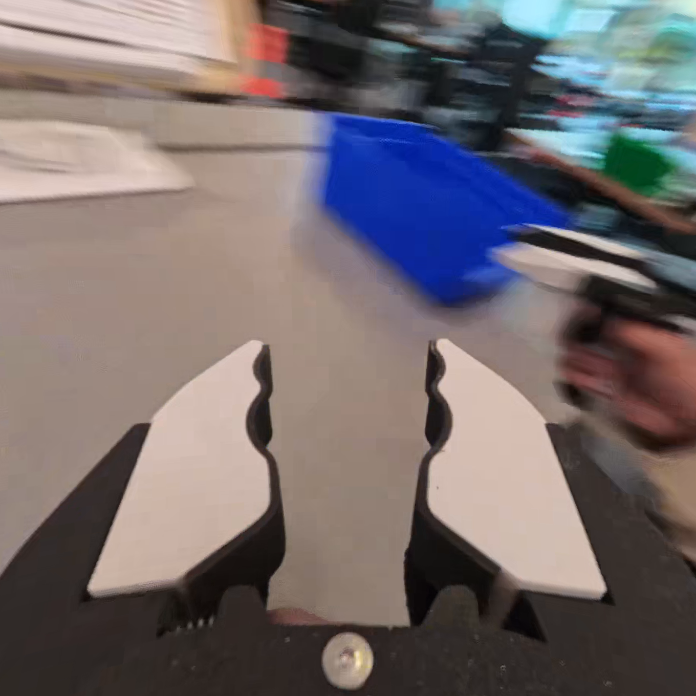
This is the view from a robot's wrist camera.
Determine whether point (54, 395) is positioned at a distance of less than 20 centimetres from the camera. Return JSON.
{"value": false}
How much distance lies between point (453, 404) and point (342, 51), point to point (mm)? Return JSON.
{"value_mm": 3306}
